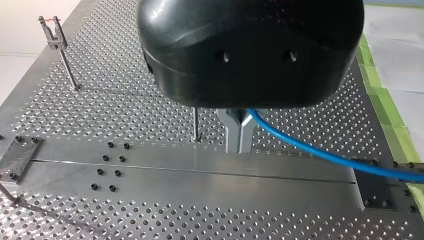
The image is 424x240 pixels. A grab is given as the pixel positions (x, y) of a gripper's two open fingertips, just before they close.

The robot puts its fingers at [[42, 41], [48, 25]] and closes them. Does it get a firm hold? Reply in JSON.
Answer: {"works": true}

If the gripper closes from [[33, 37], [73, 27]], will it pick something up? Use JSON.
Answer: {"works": true}

